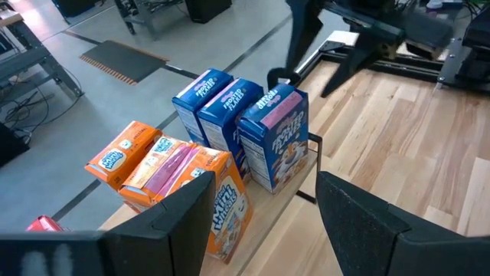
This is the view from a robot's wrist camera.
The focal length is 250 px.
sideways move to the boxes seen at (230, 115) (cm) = left by 3
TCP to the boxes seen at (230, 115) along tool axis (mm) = 156
